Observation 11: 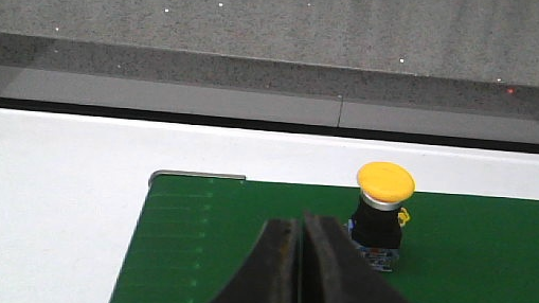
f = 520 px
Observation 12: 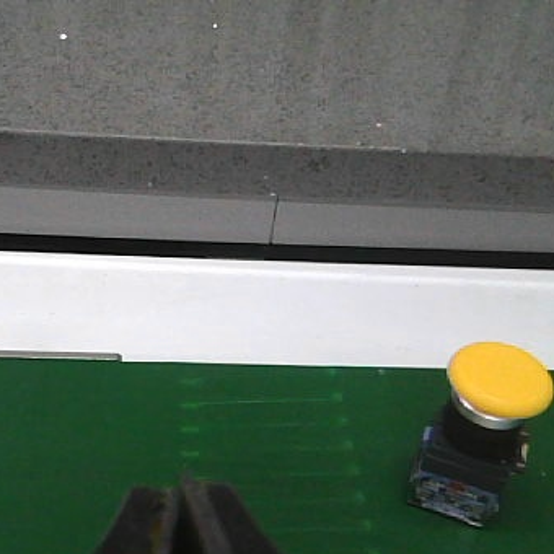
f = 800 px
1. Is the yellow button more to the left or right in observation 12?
Right
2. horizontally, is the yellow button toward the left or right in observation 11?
Right
